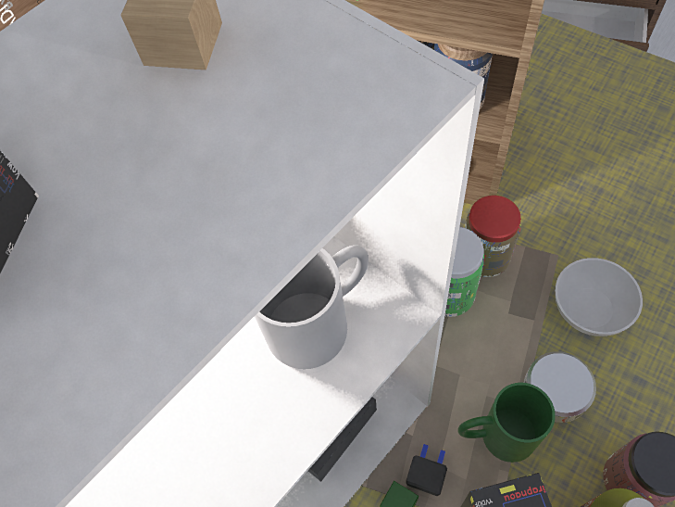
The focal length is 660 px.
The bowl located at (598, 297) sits 92.1 cm from the camera.
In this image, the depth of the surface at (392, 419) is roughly 85.6 cm.
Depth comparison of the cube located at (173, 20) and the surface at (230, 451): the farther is the surface at (230, 451).
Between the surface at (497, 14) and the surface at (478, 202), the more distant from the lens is the surface at (478, 202).
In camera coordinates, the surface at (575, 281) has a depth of 92.3 cm.
